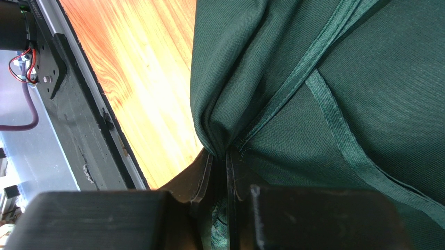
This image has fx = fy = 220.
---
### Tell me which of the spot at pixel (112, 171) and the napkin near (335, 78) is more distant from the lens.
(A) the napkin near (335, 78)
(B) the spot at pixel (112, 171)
B

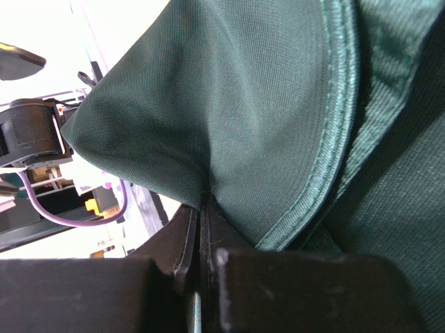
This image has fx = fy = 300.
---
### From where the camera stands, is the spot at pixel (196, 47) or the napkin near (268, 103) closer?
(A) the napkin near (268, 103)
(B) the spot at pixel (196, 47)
A

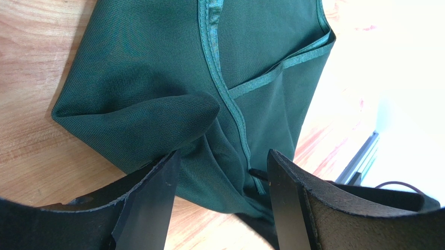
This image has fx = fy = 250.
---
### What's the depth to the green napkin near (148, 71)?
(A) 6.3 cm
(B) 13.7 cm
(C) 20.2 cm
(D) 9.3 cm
B

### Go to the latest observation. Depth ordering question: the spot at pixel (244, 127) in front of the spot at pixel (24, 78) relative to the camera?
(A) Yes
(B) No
B

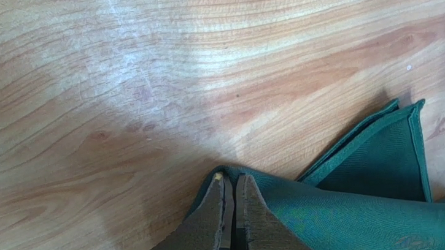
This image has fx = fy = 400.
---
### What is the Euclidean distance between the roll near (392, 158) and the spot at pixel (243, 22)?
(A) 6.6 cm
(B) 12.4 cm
B

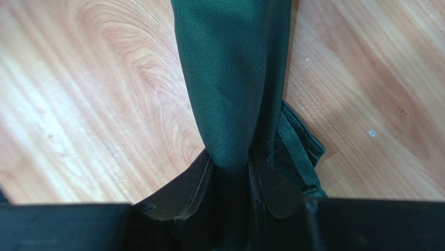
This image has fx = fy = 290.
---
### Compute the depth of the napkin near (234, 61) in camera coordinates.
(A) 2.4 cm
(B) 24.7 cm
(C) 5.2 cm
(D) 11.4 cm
D

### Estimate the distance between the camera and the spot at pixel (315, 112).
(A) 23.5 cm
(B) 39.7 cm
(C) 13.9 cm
C

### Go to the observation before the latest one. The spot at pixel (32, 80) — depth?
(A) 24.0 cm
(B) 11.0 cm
B

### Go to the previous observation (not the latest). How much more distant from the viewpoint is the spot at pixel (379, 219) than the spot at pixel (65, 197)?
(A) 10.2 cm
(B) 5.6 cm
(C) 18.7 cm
B

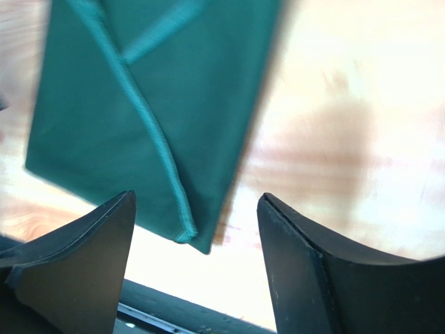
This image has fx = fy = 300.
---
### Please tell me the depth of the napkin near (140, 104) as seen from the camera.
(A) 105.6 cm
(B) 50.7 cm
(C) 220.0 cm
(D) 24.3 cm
D

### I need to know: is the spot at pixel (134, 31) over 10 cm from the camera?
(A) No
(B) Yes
B

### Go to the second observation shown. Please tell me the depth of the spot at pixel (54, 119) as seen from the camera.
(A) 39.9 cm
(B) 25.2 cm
A

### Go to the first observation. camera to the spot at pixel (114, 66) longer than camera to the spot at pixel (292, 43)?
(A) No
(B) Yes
B

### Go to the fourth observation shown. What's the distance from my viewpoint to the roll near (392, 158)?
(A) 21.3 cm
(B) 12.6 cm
A

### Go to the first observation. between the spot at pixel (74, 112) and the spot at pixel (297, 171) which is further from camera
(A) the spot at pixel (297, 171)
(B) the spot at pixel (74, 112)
B

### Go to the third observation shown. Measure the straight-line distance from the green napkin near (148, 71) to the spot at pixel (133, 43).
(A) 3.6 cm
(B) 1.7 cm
B

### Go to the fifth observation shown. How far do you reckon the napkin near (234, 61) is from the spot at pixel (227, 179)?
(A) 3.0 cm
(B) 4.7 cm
B

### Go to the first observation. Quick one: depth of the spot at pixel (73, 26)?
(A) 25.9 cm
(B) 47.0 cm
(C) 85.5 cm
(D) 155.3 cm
A

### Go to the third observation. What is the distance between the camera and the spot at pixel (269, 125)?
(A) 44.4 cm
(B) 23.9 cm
B

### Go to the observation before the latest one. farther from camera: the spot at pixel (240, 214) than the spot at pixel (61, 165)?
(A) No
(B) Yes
A

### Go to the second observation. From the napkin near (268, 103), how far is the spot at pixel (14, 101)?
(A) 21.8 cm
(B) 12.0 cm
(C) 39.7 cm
C

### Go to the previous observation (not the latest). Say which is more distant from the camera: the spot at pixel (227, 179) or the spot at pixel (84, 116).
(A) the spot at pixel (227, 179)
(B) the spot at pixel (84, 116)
B

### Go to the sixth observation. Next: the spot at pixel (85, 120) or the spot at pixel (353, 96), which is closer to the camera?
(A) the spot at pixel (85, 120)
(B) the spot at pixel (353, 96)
B

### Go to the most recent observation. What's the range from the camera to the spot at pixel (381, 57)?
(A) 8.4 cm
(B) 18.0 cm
B

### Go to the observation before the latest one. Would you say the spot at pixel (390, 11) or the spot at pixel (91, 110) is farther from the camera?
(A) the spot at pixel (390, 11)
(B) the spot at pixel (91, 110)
B

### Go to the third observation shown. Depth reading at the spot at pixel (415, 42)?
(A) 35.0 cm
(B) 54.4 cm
B

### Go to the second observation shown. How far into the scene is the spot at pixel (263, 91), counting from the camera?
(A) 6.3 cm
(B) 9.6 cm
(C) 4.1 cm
B

